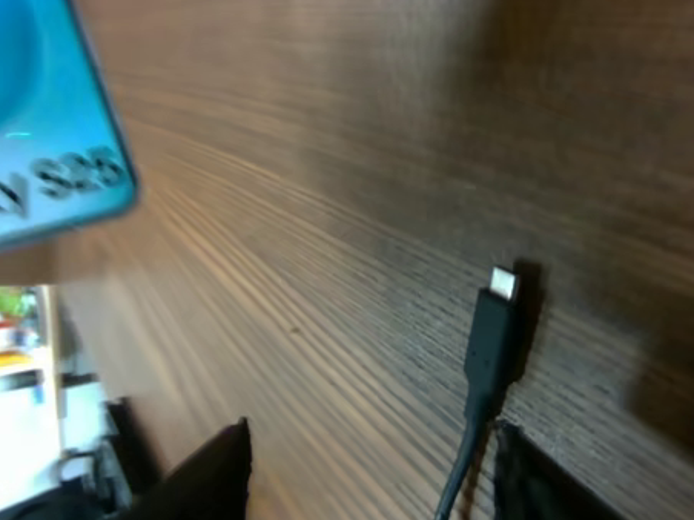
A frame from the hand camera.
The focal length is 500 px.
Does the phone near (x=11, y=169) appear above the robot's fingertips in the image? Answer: yes
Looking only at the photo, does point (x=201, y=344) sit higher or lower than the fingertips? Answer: higher
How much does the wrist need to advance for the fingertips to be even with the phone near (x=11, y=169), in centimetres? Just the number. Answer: 3.2
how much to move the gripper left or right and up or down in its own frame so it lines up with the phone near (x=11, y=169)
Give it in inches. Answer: left 3.0, then up 1.8
